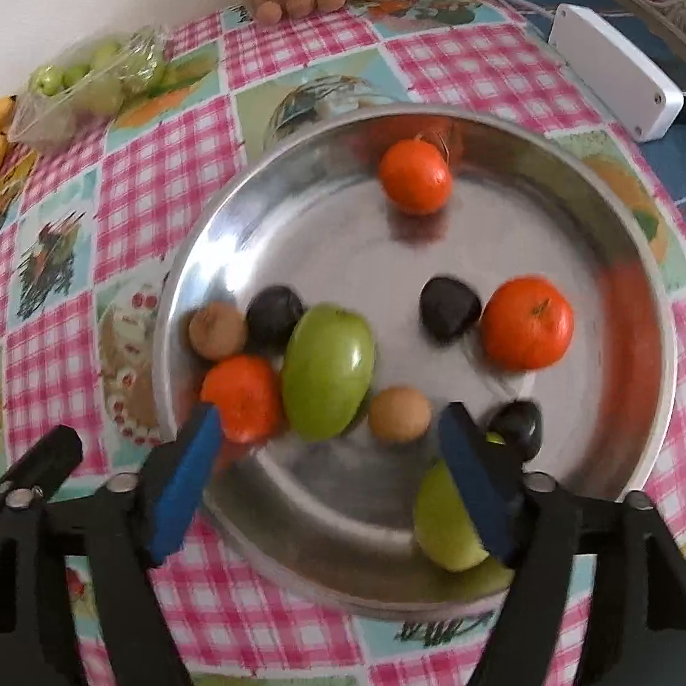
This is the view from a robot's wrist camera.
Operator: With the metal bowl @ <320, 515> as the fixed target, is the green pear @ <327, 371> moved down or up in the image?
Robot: down
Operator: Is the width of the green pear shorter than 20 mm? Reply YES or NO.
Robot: NO
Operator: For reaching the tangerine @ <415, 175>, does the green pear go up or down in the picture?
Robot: up
